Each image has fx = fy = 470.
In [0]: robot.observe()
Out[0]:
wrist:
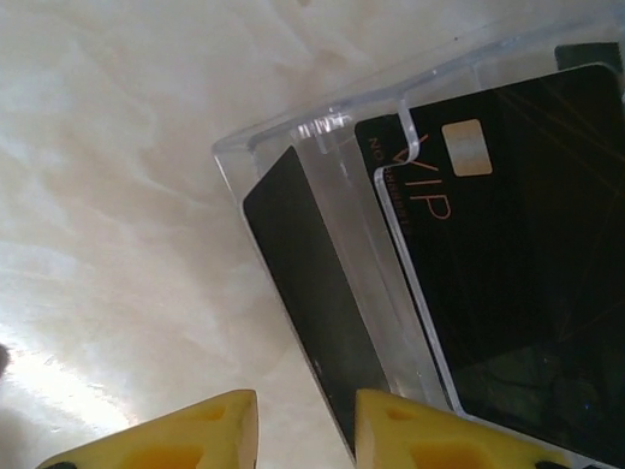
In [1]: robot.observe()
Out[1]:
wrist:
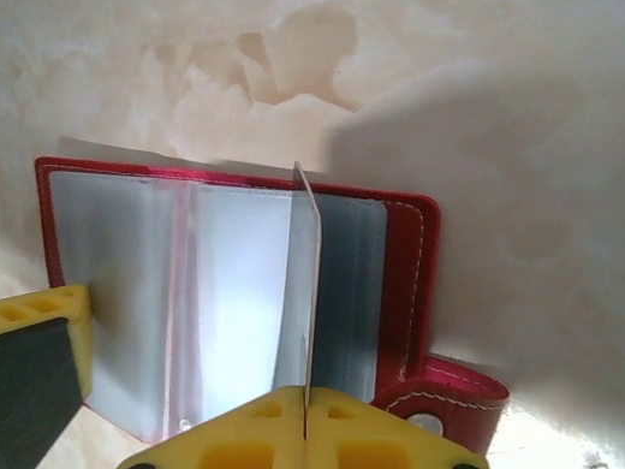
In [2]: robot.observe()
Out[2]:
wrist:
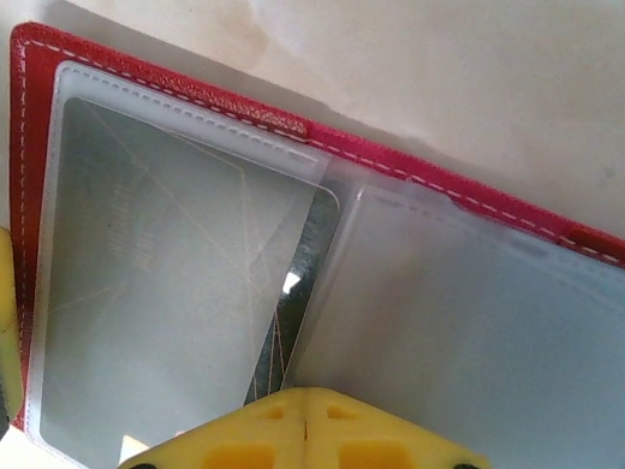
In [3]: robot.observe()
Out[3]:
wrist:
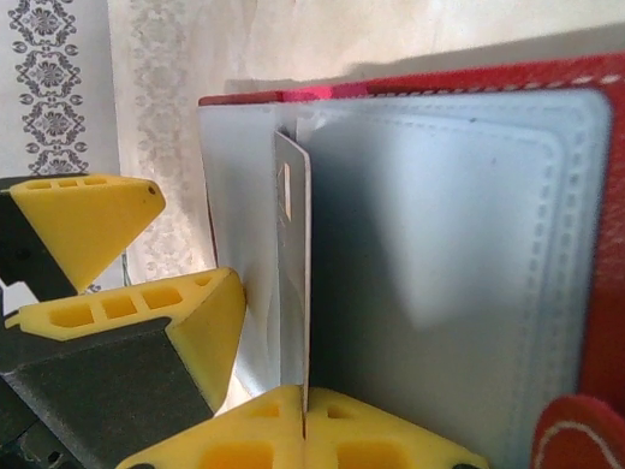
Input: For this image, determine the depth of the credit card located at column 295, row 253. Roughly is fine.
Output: 0.10 m
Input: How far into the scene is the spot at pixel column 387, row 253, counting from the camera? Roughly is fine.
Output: 0.08 m
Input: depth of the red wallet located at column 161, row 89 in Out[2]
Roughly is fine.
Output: 0.08 m
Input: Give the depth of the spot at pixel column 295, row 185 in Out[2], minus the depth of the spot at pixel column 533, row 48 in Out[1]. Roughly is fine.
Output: -0.02 m
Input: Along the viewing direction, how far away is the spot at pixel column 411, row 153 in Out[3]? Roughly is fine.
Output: 0.08 m
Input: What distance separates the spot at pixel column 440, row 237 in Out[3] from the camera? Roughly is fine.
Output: 0.07 m
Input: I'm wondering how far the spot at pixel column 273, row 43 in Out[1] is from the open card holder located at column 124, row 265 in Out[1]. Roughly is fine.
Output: 0.09 m
